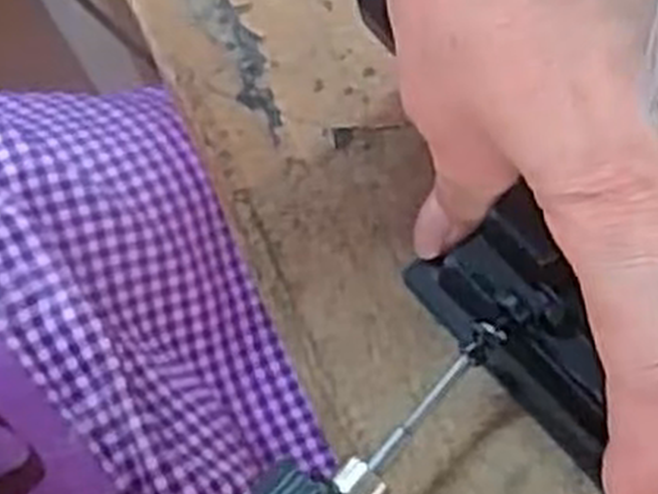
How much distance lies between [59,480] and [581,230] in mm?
291

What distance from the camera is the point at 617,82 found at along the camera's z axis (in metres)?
0.21

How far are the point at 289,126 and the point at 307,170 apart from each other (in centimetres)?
1.4

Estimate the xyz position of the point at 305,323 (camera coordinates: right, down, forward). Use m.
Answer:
(-0.005, 0.019, 0.285)

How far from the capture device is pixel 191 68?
0.31m

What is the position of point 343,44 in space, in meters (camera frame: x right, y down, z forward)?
(0.004, -0.057, 0.309)

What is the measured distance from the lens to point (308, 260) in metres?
0.29

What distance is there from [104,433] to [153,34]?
22.7cm

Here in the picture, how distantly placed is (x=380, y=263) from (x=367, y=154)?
3.1cm

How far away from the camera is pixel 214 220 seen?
593mm

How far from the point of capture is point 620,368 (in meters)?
0.22

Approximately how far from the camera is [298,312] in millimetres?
286

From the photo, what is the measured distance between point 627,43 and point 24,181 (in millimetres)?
380

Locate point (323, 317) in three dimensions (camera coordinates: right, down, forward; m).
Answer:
(-0.001, 0.017, 0.285)

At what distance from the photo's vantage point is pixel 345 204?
0.970ft

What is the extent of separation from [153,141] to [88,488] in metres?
0.20

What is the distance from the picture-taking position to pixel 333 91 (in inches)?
11.99

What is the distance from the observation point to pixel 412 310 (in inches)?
11.18
